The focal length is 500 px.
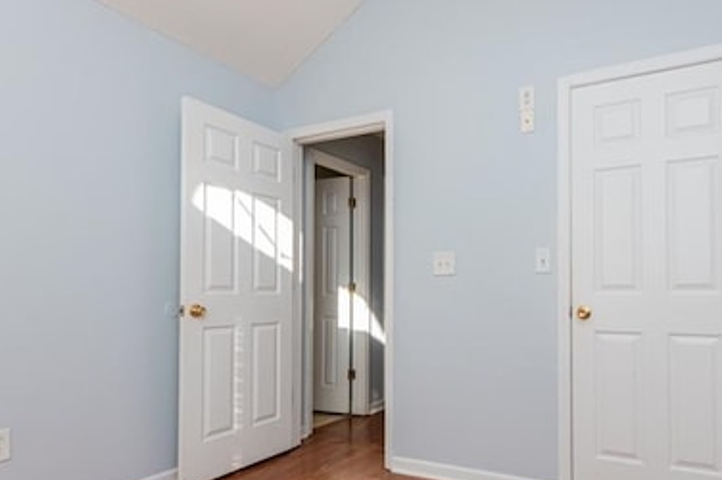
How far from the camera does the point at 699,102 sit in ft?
6.63

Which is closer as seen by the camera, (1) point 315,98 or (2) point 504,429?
(2) point 504,429

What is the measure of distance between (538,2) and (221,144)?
1.83m

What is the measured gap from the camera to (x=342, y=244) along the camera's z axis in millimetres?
4432

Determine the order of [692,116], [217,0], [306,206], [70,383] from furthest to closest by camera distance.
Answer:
[306,206]
[217,0]
[70,383]
[692,116]

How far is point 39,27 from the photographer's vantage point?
2.57 meters

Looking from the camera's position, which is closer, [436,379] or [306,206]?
[436,379]

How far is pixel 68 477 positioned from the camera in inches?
94.3

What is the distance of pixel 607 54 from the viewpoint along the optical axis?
2.30m

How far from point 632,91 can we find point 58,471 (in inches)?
120

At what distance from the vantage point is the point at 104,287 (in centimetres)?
264

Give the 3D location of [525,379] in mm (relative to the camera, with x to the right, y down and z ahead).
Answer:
(818, 691, 2338)

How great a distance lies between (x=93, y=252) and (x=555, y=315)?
218cm

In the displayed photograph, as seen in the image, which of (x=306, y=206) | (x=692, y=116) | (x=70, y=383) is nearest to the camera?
(x=692, y=116)

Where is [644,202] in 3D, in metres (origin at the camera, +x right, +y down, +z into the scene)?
(1.28, -0.17, 2.10)

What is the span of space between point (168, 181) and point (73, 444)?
134cm

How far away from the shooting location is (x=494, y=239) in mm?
2531

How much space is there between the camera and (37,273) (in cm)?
243

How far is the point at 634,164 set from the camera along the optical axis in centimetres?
215

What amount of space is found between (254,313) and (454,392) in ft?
4.12

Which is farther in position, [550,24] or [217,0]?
[217,0]

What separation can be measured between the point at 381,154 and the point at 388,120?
5.19 feet

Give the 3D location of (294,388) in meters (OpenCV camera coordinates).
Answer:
(-0.41, 0.98, 3.34)
